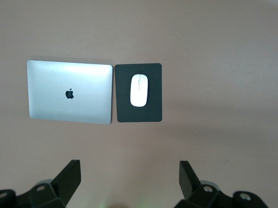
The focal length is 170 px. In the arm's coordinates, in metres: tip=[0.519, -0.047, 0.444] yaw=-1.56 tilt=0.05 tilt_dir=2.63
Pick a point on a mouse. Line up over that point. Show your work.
Mouse: pixel (139, 90)
Where the gripper would land: (141, 106)
Gap right in the image ~ -0.004 m
Gap up in the image ~ 0.057 m
Image right, in the arm's axes = (cos(yaw), sin(yaw)) = (cos(-1.56), sin(-1.56)) = (0.011, -1.000)
Image up, in the arm's axes = (-sin(yaw), cos(yaw)) = (1.000, 0.011)
Move = gap right * image right + gap up * image up = -0.004 * (0.011, -1.000) + 0.057 * (1.000, 0.011) = (0.057, 0.005) m
New position = tip + move = (0.519, -0.047) + (0.057, 0.005) = (0.576, -0.042) m
Length of the move = sqrt(0.057**2 + 0.005**2) = 0.057 m
Lined up before the move (within 0.02 m)? 0.057 >= 0.02, so no
